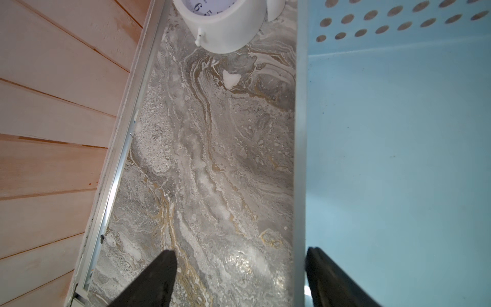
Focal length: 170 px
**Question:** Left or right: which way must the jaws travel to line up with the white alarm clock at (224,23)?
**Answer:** left

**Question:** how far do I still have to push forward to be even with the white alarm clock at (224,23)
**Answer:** 124mm

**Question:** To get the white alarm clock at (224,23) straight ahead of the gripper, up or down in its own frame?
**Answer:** up

